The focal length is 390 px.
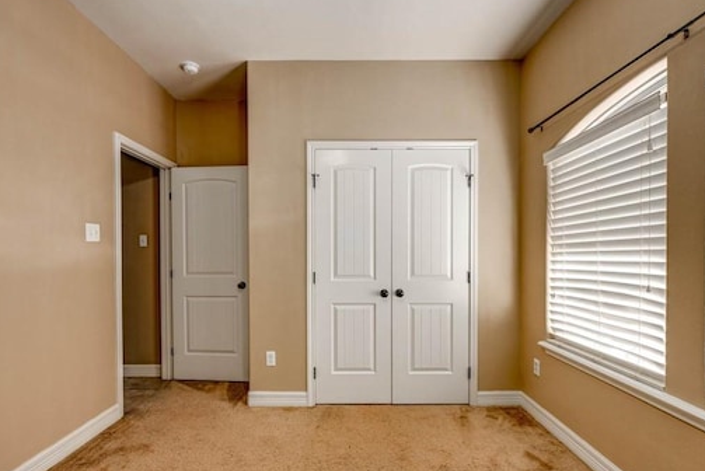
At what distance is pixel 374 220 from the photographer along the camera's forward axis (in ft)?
9.82

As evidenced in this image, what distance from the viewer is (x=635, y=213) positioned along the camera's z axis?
1857mm

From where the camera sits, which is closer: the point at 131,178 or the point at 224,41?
the point at 224,41

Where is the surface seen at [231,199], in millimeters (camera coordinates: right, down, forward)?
(-1105, -316, 3526)

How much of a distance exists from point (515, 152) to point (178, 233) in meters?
2.98

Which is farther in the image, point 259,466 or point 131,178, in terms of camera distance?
point 131,178

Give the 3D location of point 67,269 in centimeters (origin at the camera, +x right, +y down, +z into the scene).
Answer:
(-169, 21, 225)

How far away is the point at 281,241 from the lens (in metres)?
2.99

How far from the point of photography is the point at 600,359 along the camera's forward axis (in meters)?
2.07

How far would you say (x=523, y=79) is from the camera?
3035 mm

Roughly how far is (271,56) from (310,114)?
0.51 m

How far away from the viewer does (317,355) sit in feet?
9.71

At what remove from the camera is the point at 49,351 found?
207 cm

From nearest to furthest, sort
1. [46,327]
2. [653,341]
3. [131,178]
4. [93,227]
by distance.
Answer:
1. [653,341]
2. [46,327]
3. [93,227]
4. [131,178]

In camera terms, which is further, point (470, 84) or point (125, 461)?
point (470, 84)

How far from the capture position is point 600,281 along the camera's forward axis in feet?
6.83

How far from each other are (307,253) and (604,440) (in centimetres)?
215

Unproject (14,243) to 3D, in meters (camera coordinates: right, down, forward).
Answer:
(-1.68, 0.04, 1.88)

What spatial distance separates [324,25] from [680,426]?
2829 mm

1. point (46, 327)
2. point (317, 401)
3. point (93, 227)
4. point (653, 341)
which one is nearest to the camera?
point (653, 341)

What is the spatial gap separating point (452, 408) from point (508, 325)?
77 centimetres

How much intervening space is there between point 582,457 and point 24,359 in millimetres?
3047

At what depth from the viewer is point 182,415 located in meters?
2.74
